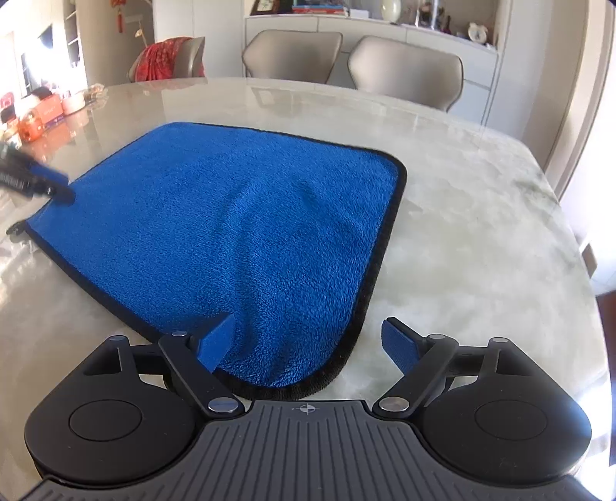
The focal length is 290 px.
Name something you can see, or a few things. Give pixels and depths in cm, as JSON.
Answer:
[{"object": "towel", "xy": [250, 231], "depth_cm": 21.3}, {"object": "white sideboard", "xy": [385, 27], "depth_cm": 94.7}]

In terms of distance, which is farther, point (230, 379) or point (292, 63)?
point (292, 63)

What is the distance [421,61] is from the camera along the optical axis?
87.1 cm

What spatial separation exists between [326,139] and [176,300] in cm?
27.7

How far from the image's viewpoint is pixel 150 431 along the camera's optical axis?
0.143 feet

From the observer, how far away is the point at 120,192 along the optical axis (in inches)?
9.73

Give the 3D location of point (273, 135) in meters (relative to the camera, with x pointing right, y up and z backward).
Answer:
(-0.044, 0.148, -0.335)

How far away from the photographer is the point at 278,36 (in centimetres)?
100.0

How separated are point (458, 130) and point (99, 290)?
1.853ft

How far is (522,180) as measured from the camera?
0.33 m

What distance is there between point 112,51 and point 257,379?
11.357 ft

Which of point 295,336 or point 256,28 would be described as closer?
point 295,336

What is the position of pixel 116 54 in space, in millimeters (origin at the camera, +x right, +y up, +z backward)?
(-2021, 2098, -1954)

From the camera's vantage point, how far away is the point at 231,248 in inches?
7.90

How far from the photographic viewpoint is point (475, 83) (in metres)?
0.94

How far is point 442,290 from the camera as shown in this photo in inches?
7.37

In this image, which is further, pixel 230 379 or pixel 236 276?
pixel 236 276

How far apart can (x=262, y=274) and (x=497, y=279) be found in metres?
0.18
